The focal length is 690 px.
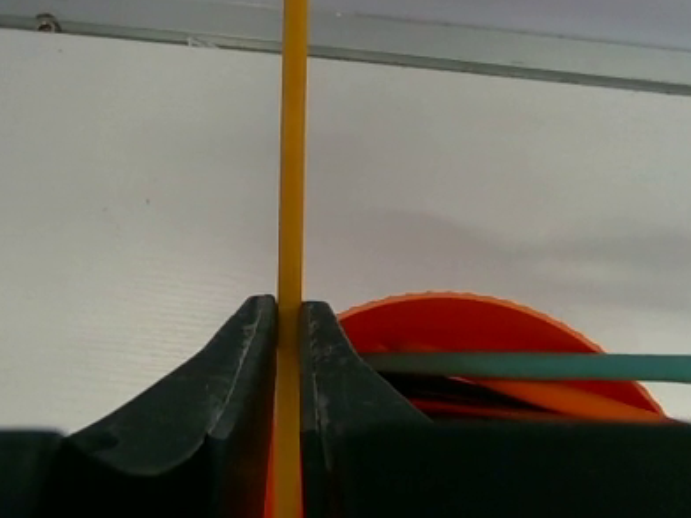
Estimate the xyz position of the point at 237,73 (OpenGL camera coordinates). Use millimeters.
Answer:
(-51, 87, -319)

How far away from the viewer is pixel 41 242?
28.7 cm

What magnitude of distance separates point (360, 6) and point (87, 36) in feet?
0.44

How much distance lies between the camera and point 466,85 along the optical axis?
1.079 feet

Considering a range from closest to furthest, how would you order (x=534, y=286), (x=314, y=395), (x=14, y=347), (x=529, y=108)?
(x=314, y=395)
(x=14, y=347)
(x=534, y=286)
(x=529, y=108)

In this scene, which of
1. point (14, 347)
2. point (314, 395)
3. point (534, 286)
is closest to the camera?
point (314, 395)

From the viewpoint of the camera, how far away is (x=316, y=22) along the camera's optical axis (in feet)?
1.12

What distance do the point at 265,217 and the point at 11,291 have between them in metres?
0.11

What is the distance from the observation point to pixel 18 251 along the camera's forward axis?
0.28 metres

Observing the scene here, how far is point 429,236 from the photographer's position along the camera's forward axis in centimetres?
30.5

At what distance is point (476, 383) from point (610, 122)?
0.18 m

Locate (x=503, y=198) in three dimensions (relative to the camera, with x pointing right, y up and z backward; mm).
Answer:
(71, 28, -314)

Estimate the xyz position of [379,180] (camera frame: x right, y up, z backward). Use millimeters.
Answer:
(15, 35, -310)

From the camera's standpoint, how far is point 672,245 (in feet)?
1.04

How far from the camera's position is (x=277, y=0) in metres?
0.34

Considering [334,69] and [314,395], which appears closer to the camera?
[314,395]

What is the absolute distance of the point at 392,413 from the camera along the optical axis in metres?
0.09

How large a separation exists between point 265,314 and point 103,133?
206mm

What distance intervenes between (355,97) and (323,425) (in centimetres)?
25.8

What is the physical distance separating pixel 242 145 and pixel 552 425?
0.28 m

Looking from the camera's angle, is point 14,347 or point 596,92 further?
point 596,92

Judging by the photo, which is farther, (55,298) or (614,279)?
(614,279)

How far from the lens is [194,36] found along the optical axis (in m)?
0.33
